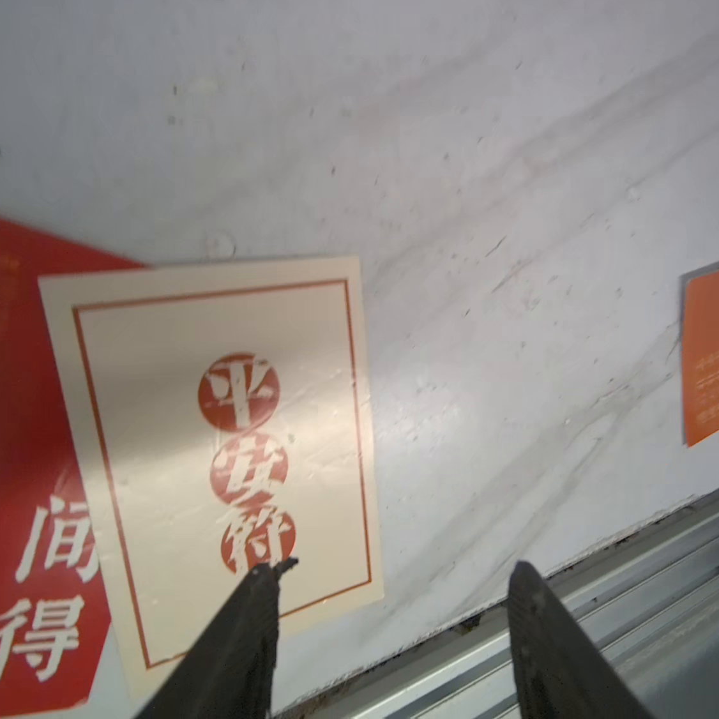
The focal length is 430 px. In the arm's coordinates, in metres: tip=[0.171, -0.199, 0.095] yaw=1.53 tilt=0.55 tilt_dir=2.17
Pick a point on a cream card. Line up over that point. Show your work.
Cream card: at (212, 363)
Where the gripper would land: (288, 448)
Offset right in the picture ≈ -0.025 m
Offset up in the picture ≈ 0.034 m
Picture right, in the arm's axes = (cos(yaw), sin(yaw)) = (cos(1.53), sin(1.53)) = (0.041, 0.999)
Picture up, in the arm's axes = (-sin(yaw), cos(yaw)) = (-0.999, 0.041)
Move = offset right · picture right + offset up · picture up = -0.025 · (0.041, 0.999) + 0.034 · (-0.999, 0.041) = (-0.035, -0.024) m
Goal = tip + move = (0.171, -0.199) + (-0.035, -0.024) = (0.136, -0.223) m
Length of the move = √((-0.035)² + (-0.024)²) = 0.042 m
Lined up to begin with (within 0.02 m)? 0.042 ≥ 0.02, so no
